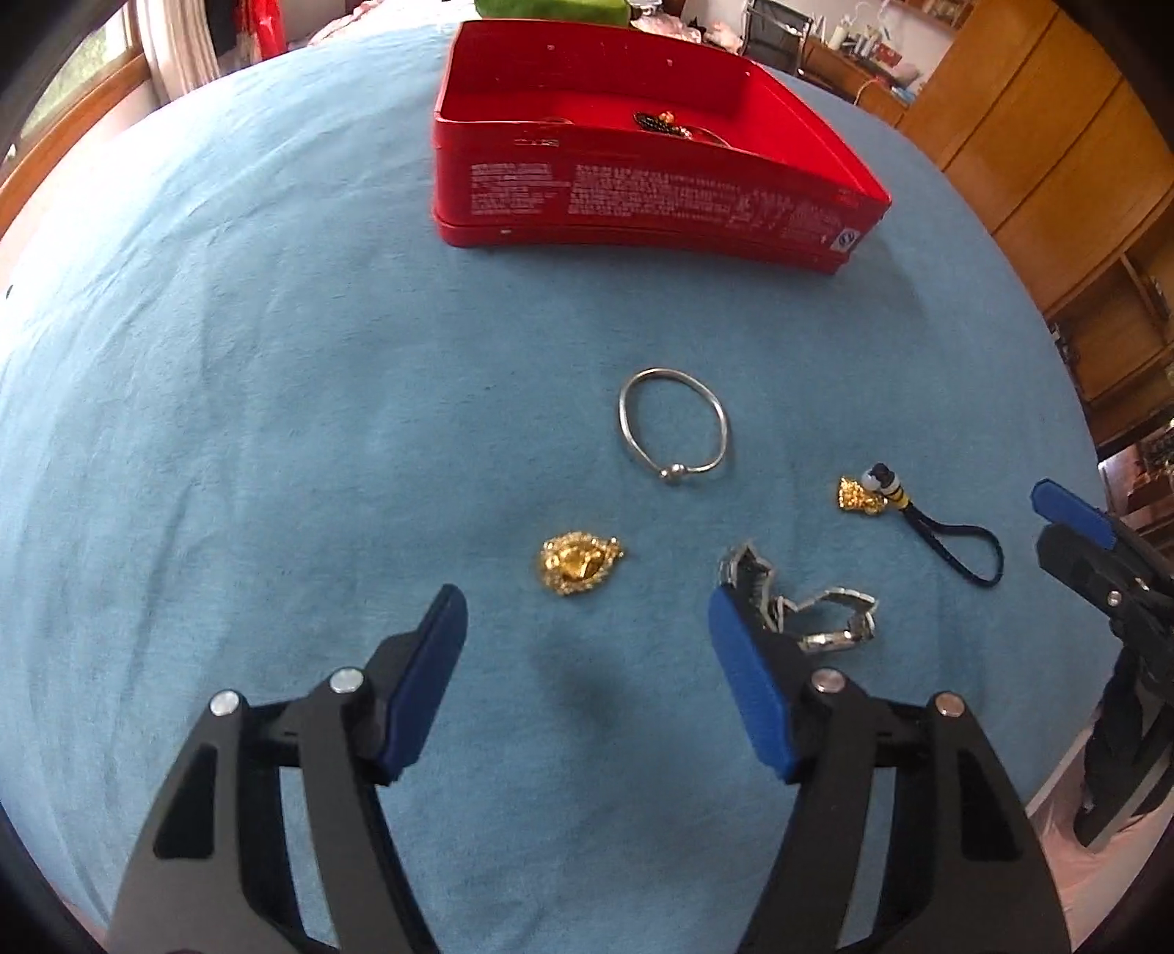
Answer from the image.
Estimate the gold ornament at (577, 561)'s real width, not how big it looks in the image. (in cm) The gold ornament at (577, 561) is approximately 2.0 centimeters in width.
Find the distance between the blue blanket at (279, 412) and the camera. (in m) In this image, the depth of the blue blanket at (279, 412) is roughly 0.149 meters.
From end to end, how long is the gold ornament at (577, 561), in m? The span of the gold ornament at (577, 561) along its longest direction is 0.030 meters.
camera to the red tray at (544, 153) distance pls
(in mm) The estimated depth of the red tray at (544, 153) from the camera is 149 millimeters.
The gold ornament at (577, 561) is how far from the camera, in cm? The range from the camera to the gold ornament at (577, 561) is 15.1 centimeters.
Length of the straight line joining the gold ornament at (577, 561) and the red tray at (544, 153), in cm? From the gold ornament at (577, 561) to the red tray at (544, 153) it is 16.3 centimeters.
